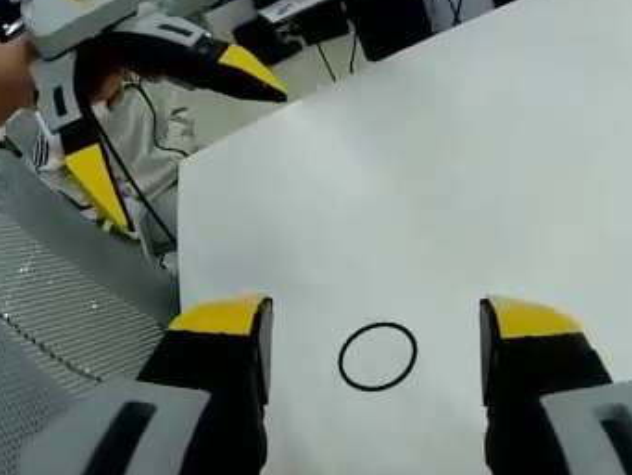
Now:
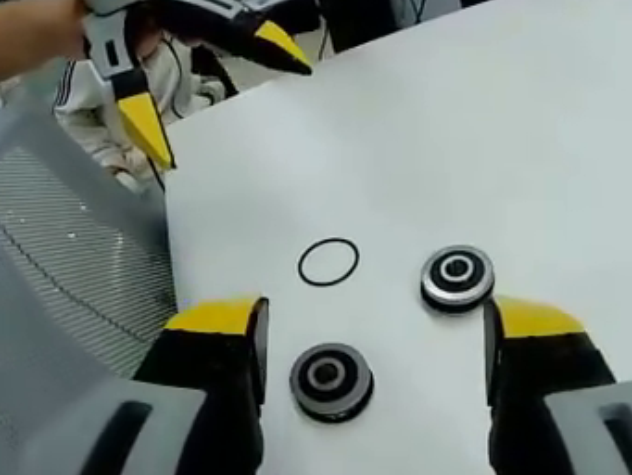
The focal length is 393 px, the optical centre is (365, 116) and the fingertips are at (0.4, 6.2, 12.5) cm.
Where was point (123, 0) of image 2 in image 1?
[70, 40]
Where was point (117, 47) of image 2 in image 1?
[65, 94]
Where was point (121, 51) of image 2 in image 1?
[69, 98]
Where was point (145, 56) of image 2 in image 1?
[109, 98]
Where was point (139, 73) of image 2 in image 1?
[90, 121]
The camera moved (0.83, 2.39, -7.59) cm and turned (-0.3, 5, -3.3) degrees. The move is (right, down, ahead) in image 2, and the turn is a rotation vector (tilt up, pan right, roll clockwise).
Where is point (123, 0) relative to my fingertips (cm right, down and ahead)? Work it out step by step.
Match in image 1: (70, 40)
Lens distortion: noticeable, but triangulation still works here
Corrected for the turn = (70, 40) rotated by (0.3, -5, 3.3) degrees = (18, 13)
Disparity in x = 18 - 123 = -105 px
Pixels from centre = 18 - 365 = -347 px
Depth = (focal length * move right - pixels from centre * move ahead) / disparity = (393 * 0.83 - (-347) * (-7.59)) / (-105) = (326.19 - 2633.73) / (-105) = -2307.54 / (-105) = 22.0 cm
Right of the camera: about -16.4 cm
Down from the camera: about -7.8 cm
Offset = (right, down, depth) - fingertips = (-16.4, -7.8, 22.0) - (0.4, 6.2, 12.5) = (-16.8, -14.0, 9.5) cm
Between the fingers? no
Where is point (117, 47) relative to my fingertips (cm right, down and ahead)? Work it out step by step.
Match in image 1: (65, 94)
Lens distortion: too large to triangulate
Estimated depth: about 21.2 cm
Right of the camera: about -15.9 cm
Down from the camera: about -4.4 cm
Offset = (right, down, depth) - fingertips = (-15.9, -4.4, 21.2) - (0.4, 6.2, 12.5) = (-16.3, -10.6, 8.7) cm
Between the fingers? no
